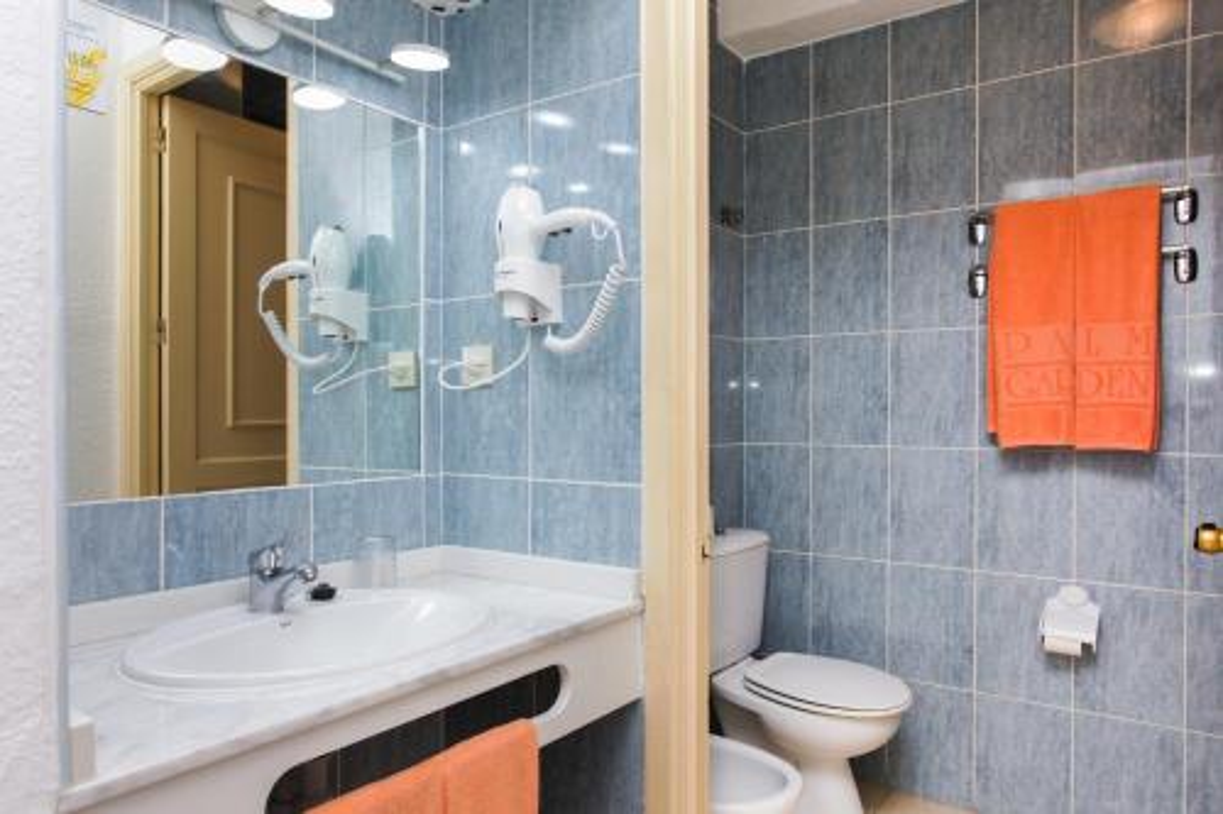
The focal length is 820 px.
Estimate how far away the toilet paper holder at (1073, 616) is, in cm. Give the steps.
Edge pixels: (1072, 584), (1072, 658)
Physical size: about 18.9 cm
Size in pixels = 658 - 584 = 74 px
Distance = focal length * physical size / size in pixels = 820 * 18.9 / 74 = 209.4 cm
